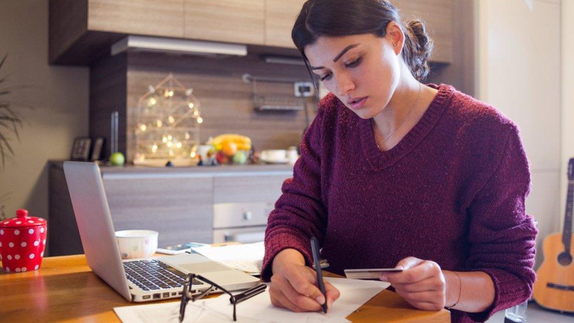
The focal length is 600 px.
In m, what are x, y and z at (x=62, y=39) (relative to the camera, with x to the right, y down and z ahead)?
(-1.34, -0.73, 3.56)

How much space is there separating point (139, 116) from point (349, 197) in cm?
239

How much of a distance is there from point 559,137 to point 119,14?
2883 mm

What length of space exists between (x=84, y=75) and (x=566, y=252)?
3.31 m

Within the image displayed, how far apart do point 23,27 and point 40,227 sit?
3.05 m

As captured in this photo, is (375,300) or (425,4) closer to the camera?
(375,300)

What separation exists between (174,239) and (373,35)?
2059 millimetres

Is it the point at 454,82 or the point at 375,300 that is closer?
the point at 375,300

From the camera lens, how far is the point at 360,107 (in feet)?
4.11

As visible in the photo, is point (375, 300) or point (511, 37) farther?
point (511, 37)

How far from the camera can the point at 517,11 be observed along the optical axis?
3875 mm

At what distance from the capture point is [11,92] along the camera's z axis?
387cm

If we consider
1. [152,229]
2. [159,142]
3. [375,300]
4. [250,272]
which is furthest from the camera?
[159,142]

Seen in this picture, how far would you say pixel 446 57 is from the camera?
405 centimetres

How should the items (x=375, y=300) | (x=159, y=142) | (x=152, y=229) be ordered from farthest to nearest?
(x=159, y=142)
(x=152, y=229)
(x=375, y=300)

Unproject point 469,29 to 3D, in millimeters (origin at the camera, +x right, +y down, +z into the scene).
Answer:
(1197, -867, 3932)

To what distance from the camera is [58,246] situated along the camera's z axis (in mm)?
3678

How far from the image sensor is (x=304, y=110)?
410cm

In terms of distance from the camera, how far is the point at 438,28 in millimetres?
3980

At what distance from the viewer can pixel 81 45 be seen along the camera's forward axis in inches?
132

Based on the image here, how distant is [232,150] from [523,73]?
1962 mm

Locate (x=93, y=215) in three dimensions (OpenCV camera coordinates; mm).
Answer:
(-366, 101, 1137)

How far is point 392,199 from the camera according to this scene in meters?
1.29
